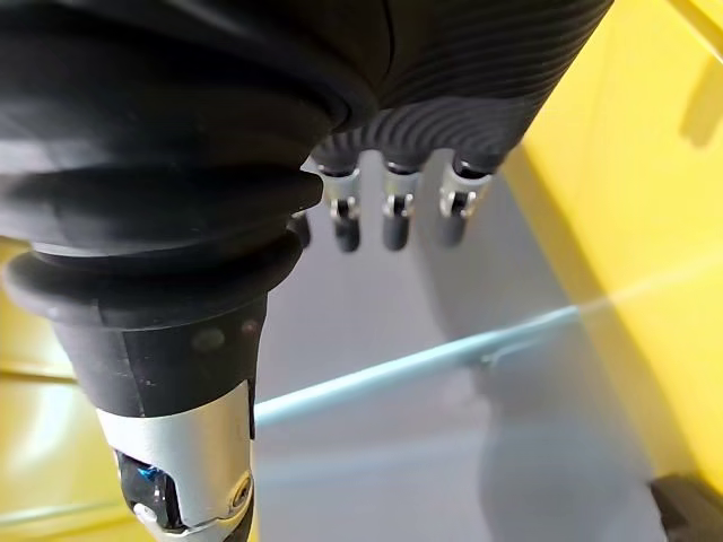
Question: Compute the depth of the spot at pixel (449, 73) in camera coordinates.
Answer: ~7.8 centimetres.

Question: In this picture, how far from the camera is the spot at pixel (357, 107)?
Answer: ~6.8 centimetres.

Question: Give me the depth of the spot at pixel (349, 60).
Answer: ~5.8 centimetres.

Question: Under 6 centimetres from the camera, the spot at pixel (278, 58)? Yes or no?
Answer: Yes.

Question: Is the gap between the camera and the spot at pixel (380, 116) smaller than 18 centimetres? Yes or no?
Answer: Yes.

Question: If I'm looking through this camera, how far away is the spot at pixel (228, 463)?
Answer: ~8.6 centimetres.

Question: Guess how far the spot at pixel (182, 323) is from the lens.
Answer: ~6.1 centimetres.

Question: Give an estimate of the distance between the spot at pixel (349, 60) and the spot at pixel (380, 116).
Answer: ~3.6 centimetres.

